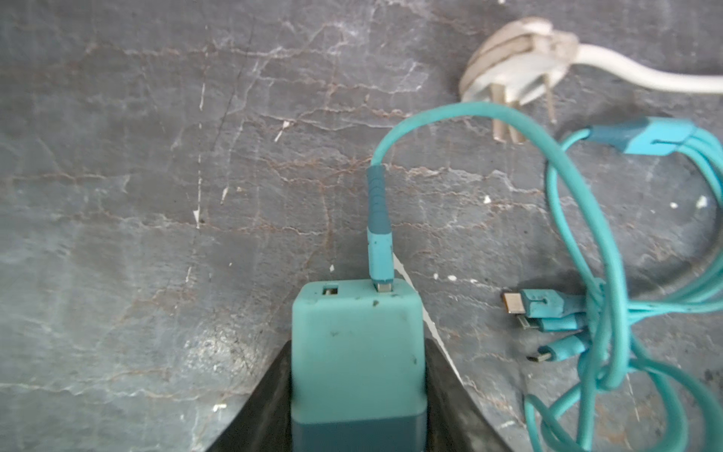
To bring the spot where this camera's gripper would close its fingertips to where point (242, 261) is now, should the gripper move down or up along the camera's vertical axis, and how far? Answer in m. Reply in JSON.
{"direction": "up", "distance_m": 0.034}

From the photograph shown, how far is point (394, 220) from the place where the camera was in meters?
0.103

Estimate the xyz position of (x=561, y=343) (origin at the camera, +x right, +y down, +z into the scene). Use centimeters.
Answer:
(8.7, 5.3, 10.9)

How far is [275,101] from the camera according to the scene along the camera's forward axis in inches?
3.80

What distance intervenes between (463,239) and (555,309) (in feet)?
0.154

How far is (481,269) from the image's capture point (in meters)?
0.109

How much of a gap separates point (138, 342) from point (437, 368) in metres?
0.107

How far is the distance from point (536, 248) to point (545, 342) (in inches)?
1.57

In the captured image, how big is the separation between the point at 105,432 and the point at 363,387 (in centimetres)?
10.0

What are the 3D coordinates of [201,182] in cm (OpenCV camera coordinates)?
(-6.0, -1.1, 9.4)

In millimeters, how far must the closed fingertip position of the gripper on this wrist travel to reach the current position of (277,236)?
53

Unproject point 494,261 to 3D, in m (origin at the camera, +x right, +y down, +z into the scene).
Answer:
(0.057, 0.019, 0.109)

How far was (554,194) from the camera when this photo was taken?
110mm

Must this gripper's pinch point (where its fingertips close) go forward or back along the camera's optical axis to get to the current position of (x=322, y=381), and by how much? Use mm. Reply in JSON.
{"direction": "back", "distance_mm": 21}

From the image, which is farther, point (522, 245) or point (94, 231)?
point (522, 245)

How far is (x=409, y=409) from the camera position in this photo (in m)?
0.074

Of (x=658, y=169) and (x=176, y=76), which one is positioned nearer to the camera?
(x=176, y=76)

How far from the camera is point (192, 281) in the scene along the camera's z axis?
0.095 metres

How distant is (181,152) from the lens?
9.3 centimetres

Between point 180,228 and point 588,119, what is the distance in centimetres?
17.5

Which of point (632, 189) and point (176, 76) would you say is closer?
point (176, 76)

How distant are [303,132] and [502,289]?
104 mm

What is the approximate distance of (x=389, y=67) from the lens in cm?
10.1

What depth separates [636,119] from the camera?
0.348ft

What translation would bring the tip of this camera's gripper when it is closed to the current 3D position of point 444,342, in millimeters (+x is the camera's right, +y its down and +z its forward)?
(36, 0, 14)
